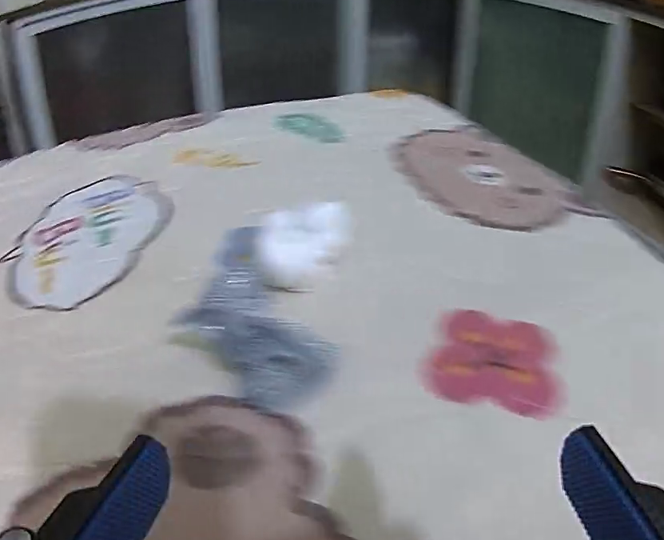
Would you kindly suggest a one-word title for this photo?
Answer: Tabletop
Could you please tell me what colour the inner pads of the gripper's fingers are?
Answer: Dark blue
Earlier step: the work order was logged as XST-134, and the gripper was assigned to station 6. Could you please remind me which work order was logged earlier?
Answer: XST-134
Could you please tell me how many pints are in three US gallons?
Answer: 24 pints
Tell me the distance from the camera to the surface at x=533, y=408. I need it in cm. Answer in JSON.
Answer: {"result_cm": 23.4}
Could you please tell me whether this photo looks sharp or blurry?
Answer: The photo looks rather blurry.
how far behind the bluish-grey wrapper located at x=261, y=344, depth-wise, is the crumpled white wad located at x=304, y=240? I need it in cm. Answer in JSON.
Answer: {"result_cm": 5.2}
